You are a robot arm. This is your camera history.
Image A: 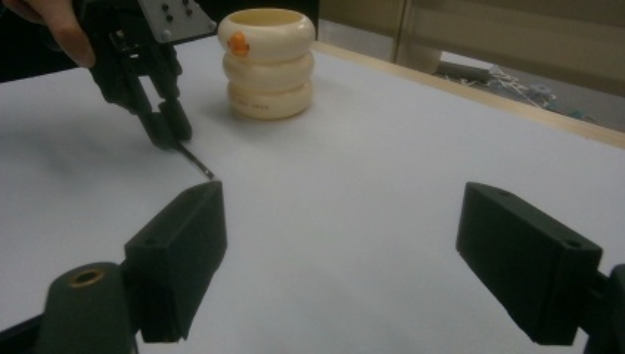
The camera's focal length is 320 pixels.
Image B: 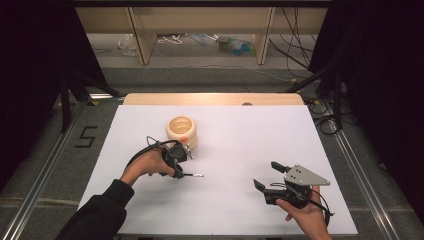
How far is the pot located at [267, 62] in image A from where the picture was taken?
about 320 mm
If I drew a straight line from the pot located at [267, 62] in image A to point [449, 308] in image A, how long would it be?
about 265 mm
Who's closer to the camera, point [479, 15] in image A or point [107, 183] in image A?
point [107, 183] in image A
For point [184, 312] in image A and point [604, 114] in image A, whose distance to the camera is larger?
point [604, 114] in image A
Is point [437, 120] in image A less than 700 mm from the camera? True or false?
true
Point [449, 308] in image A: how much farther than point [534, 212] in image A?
about 115 mm
